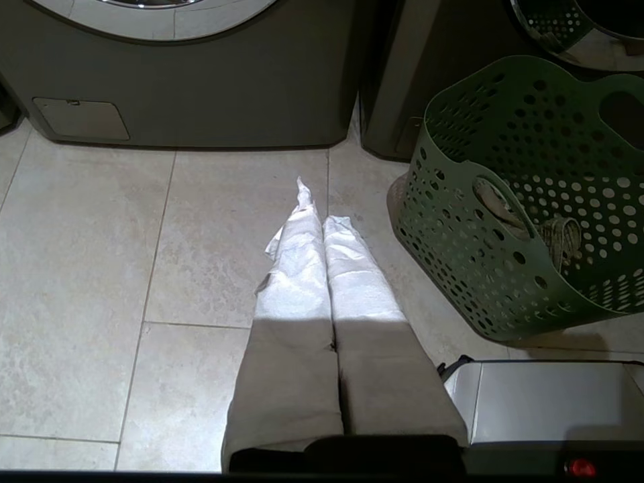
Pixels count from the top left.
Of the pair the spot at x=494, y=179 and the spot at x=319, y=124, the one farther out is the spot at x=319, y=124.
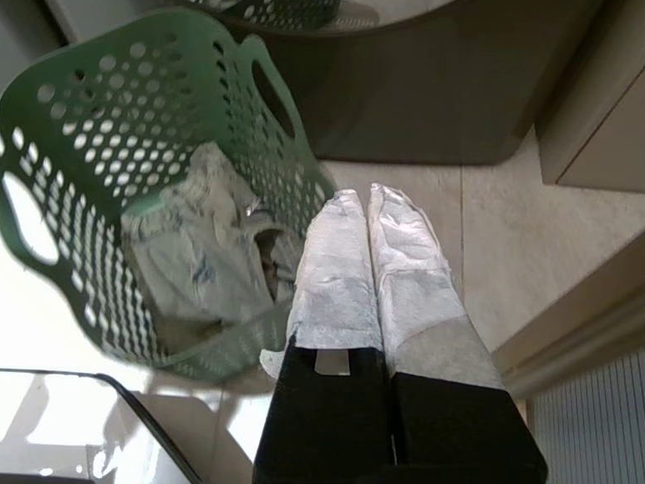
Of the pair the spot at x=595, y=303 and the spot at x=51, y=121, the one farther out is the spot at x=51, y=121.
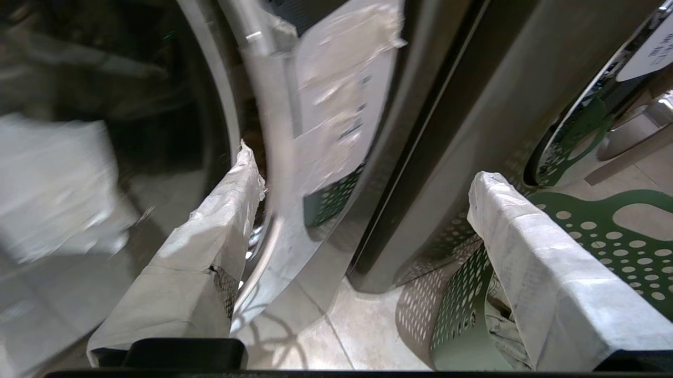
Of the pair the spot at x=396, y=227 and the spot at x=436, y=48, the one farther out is the spot at x=396, y=227.
